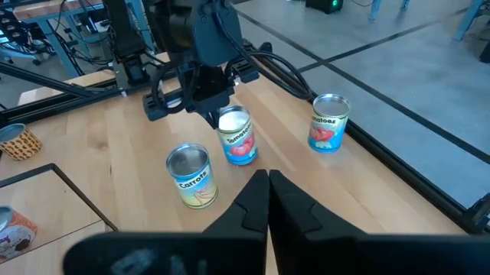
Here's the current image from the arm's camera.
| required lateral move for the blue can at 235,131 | left |
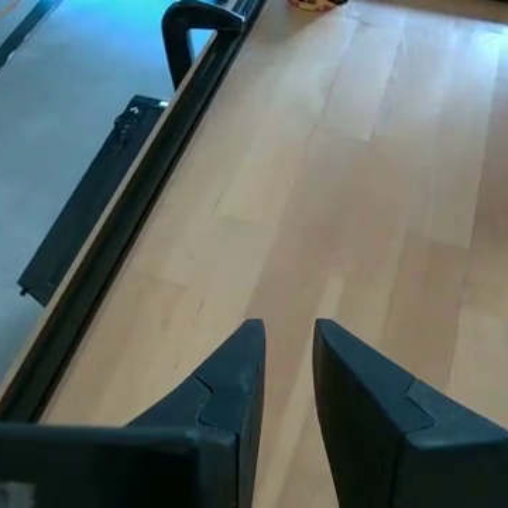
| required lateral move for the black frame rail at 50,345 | left |
